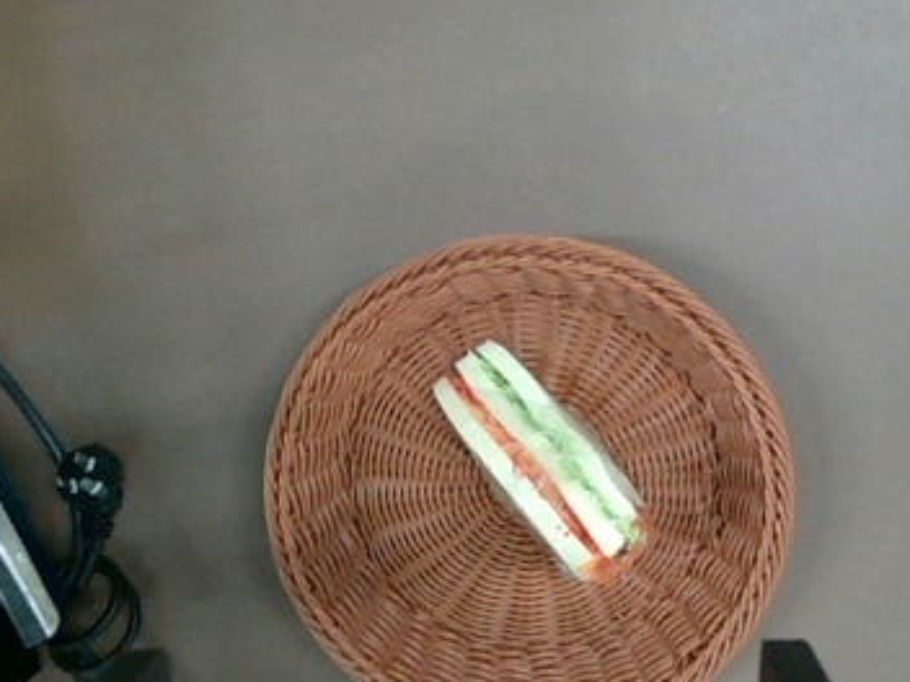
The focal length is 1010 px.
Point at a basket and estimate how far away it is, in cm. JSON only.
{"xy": [383, 592], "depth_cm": 59.6}
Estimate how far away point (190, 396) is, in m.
0.603
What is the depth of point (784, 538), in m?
0.553
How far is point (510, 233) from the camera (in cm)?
58.7
